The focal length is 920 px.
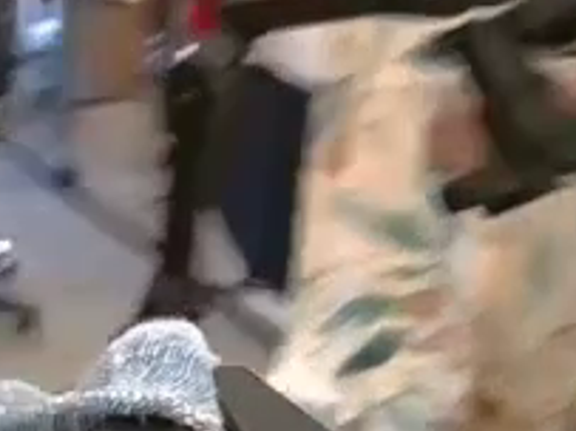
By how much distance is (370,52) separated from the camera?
268.4 cm

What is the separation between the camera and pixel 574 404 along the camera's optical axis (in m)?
2.472

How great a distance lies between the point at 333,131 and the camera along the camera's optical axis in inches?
110.89

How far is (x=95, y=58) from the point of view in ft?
14.269

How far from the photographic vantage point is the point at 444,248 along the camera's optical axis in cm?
264.0

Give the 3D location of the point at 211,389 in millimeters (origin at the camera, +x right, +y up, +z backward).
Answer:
(-8, -18, -97)

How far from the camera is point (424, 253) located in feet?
8.800

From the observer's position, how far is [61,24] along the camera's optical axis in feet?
14.360

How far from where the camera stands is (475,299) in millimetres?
2595

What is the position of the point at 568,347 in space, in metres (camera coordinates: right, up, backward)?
(0.684, -0.334, -2.454)

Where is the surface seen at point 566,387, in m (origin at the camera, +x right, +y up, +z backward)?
(0.685, -0.438, -2.475)

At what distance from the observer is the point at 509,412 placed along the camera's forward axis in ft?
8.481
